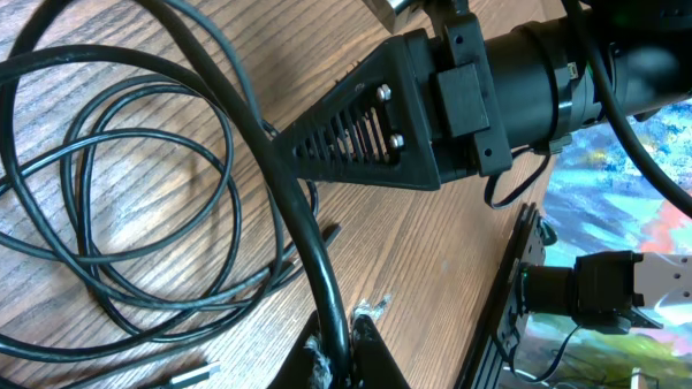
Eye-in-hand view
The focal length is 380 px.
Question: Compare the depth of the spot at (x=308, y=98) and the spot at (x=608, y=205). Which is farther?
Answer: The spot at (x=608, y=205).

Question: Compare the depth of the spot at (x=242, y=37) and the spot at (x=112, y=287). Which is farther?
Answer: The spot at (x=242, y=37).

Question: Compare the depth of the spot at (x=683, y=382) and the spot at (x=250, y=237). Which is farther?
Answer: The spot at (x=683, y=382).

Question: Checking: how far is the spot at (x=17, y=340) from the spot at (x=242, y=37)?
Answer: 21.3cm.

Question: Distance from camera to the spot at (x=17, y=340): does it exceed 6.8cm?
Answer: Yes.

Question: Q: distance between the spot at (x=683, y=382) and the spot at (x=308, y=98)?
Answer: 161.6cm.

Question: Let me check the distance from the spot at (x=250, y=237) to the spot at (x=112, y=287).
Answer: 8.6cm.

